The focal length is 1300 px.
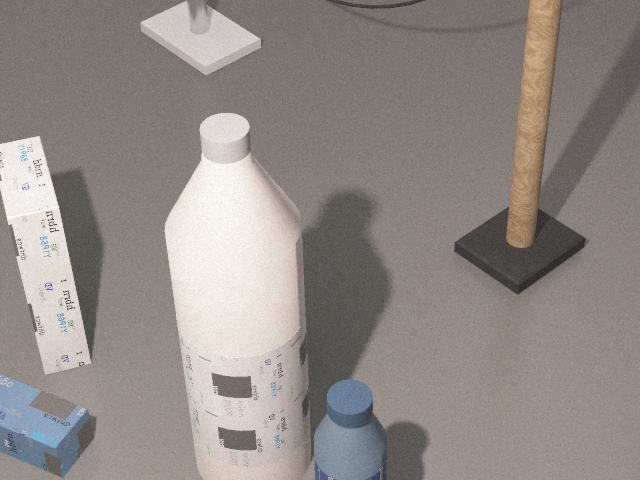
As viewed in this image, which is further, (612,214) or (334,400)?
(612,214)

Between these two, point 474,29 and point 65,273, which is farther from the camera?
point 474,29

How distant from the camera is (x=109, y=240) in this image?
46.38 inches

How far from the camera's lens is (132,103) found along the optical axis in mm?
1332

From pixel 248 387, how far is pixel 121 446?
0.173 meters

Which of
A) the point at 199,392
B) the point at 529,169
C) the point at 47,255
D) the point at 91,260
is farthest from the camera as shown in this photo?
the point at 91,260

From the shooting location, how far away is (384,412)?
1.022m

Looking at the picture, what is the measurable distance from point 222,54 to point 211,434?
0.556 m

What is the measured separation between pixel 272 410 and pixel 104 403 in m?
0.193

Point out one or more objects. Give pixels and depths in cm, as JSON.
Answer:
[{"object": "box", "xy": [42, 255], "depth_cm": 97.7}]

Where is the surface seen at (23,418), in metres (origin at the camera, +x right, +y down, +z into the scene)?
(-0.222, 0.134, 0.978)

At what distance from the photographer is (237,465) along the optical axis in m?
0.935

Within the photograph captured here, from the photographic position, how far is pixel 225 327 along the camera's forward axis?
839 mm

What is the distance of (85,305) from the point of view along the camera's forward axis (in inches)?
43.98

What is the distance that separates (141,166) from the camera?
1.256 metres

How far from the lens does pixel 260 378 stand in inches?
34.44

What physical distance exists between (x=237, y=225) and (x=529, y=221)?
392 mm

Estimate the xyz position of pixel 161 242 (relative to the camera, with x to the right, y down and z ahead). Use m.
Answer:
(-0.143, 0.002, 1.175)
